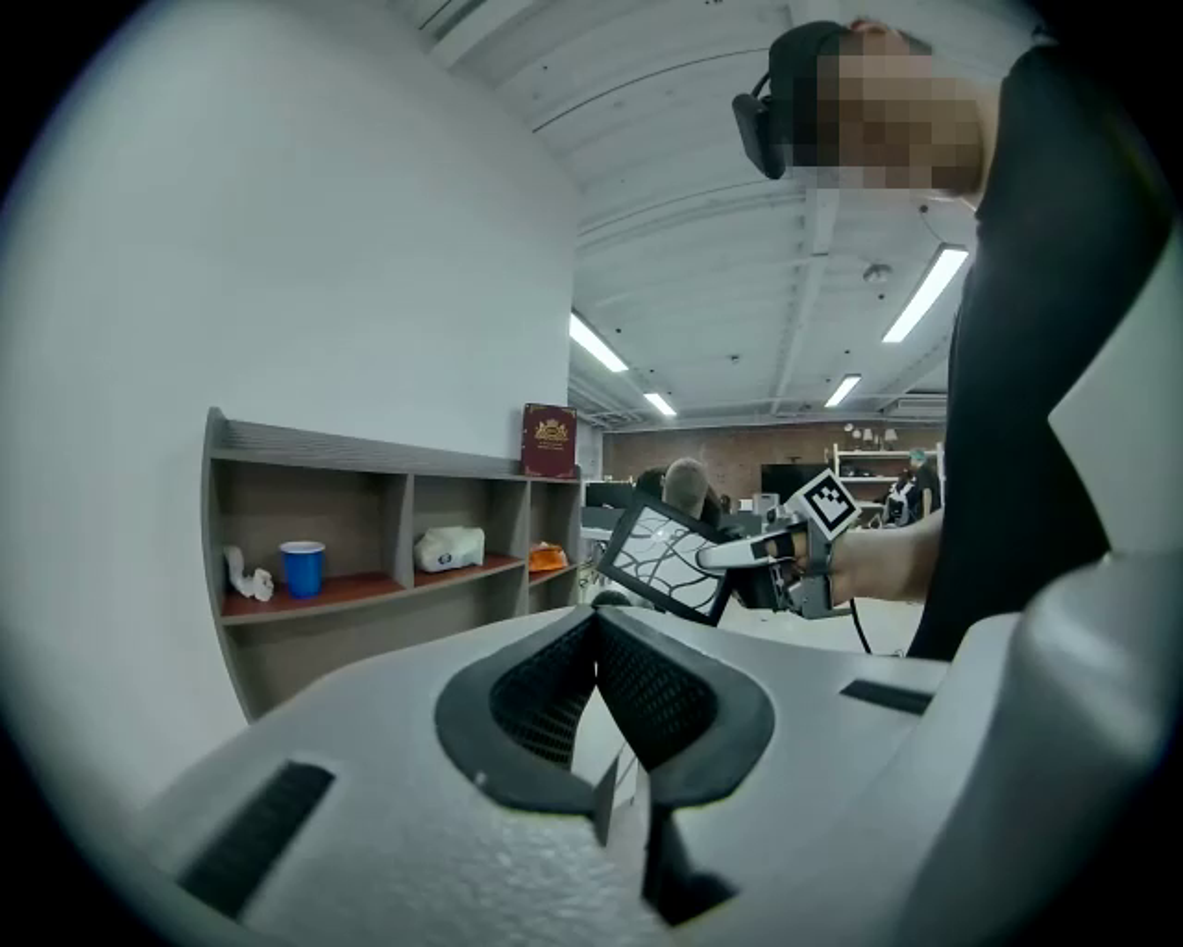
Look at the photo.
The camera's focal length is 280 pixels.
distance camera the red book
(in centimetres) Answer: That's 83.4 cm.
Is the breadth of the red book smaller than 20 cm? Yes or no? Answer: yes
Where along the depth axis is the grey open shelf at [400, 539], counting from the camera? (in centimetres) Answer: That's 43.9 cm.
Estimate the true distance between the grey open shelf and the red book at [546, 439]. (in centimetres) Answer: approx 49.7 cm
